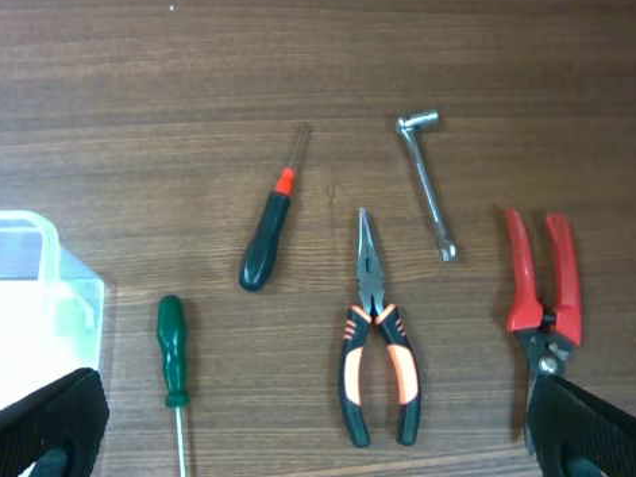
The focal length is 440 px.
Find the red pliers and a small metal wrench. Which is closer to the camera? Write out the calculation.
Red pliers: at (546, 329), depth ≈ 31.0 cm
Small metal wrench: at (411, 123), depth ≈ 36.2 cm
Compare the depths: 31.0 < 36.2
Answer: red pliers
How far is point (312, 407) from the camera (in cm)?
29.3
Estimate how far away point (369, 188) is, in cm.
35.1
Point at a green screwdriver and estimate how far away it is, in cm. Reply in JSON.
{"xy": [172, 314], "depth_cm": 29.5}
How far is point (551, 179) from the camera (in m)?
0.362
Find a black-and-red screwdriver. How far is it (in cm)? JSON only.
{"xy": [261, 253], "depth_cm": 31.1}
